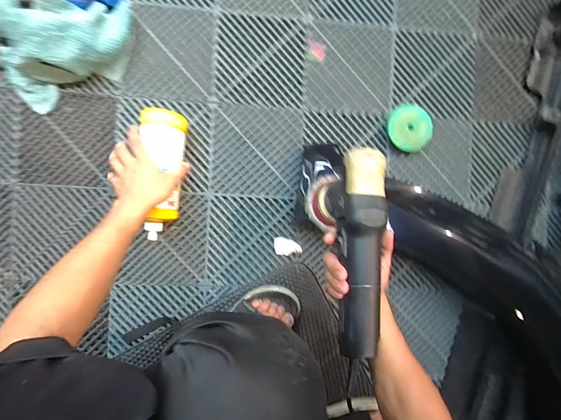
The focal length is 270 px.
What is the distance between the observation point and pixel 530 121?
0.62 m

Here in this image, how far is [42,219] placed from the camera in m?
0.56

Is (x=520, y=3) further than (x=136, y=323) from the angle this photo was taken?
Yes

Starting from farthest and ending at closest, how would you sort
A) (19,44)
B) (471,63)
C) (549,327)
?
(471,63)
(549,327)
(19,44)

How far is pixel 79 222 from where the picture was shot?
1.852 ft

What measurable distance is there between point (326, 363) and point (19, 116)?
0.83m

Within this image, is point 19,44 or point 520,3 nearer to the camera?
point 19,44

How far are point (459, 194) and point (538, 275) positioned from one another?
0.28 meters

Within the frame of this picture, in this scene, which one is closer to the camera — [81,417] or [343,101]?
[81,417]

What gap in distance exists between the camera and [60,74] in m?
0.54

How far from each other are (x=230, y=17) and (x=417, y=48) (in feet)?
1.40

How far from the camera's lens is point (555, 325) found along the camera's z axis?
1.888ft

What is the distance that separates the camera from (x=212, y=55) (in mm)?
585

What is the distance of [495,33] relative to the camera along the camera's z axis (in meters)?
0.63

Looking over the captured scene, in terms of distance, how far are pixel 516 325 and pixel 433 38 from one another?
0.65m

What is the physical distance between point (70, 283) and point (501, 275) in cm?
71.3

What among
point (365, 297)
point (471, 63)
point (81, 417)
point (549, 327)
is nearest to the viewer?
point (81, 417)

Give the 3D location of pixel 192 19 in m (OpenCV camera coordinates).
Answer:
(-0.189, -0.409, 0.582)

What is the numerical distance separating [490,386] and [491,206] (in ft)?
1.35

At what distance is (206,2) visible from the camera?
1.920 feet

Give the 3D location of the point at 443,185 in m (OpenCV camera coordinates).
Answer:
(0.372, -0.055, 0.619)

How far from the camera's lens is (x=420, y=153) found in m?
0.61

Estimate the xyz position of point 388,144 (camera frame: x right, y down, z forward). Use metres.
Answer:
(0.240, -0.147, 0.605)
